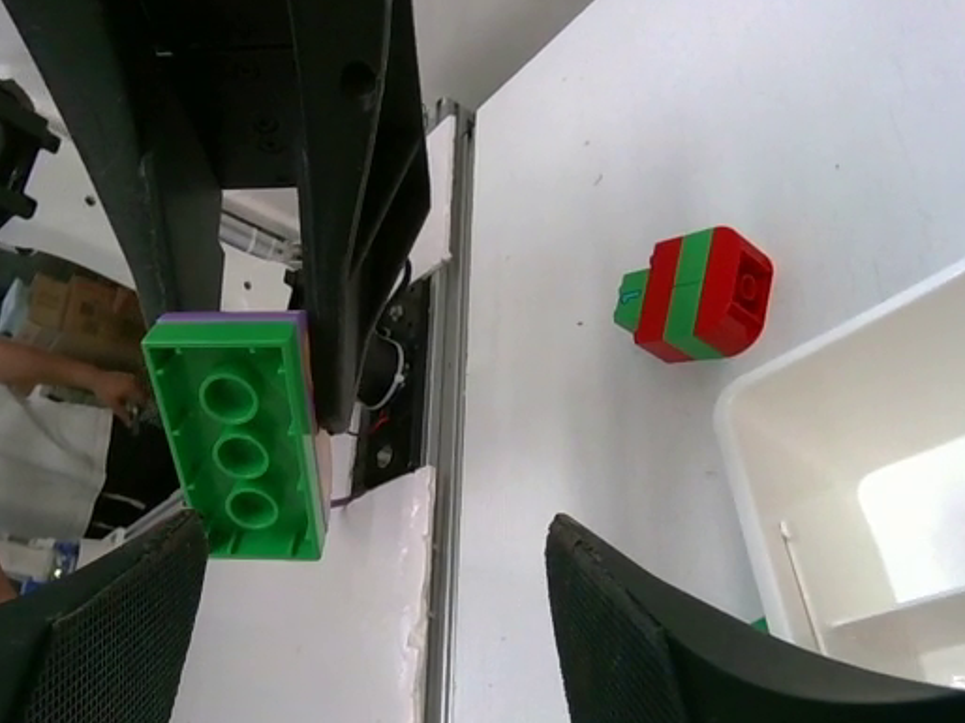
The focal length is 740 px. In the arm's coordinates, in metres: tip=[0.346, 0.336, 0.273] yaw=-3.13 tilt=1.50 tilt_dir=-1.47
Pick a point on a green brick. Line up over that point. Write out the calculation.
Green brick: at (228, 372)
Spot straight below the gripper: (902, 711)
Offset right in the image ≈ -0.012 m
Offset up in the image ≈ 0.031 m
Image right, in the arm's axes = (cos(yaw), sin(yaw)) = (cos(-3.13), sin(-3.13)) = (-1.000, -0.012)
Image up, in the arm's axes = (-sin(yaw), cos(yaw)) = (0.012, -1.000)
Move = offset right * image right + offset up * image up = -0.012 * (-1.000, -0.012) + 0.031 * (0.012, -1.000) = (0.012, -0.031) m
Target = tip + move = (0.346, 0.336) + (0.012, -0.031) = (0.358, 0.305) m
Distance to move = sqrt(0.012^2 + (-0.031)^2) = 0.033 m
Lined up before moving (within 0.02 m)? 0.033 >= 0.02, so no
